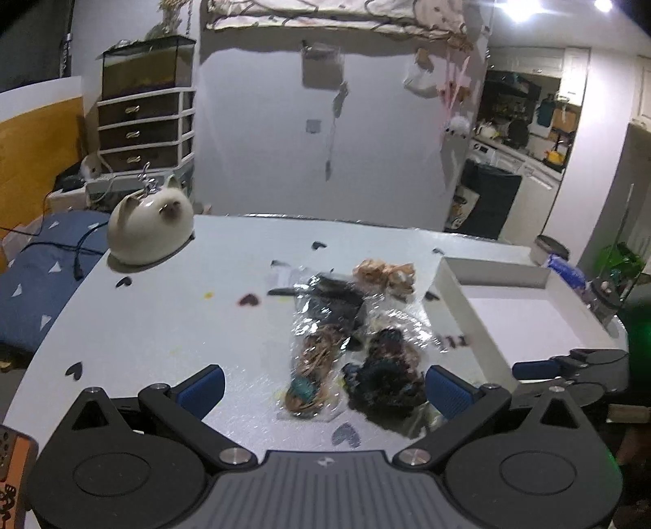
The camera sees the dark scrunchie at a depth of 29.5 cm.
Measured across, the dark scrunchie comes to 8.2 cm.
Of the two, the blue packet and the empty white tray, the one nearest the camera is the empty white tray.
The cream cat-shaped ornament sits 42.8 cm from the camera.
